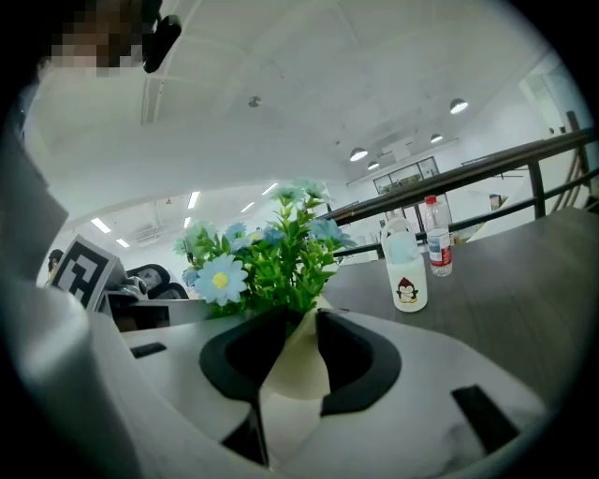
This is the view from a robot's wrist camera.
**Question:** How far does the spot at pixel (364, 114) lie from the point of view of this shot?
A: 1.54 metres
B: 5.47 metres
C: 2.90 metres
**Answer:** C

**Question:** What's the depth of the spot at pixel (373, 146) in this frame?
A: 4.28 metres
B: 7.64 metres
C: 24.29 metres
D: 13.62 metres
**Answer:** A

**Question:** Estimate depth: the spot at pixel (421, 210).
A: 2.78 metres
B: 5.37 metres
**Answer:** B

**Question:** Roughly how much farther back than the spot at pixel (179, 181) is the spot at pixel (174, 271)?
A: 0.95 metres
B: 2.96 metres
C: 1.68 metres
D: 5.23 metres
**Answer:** B

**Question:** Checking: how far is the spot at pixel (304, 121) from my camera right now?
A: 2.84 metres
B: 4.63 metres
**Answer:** A

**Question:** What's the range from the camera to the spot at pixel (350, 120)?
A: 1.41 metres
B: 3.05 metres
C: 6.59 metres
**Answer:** B

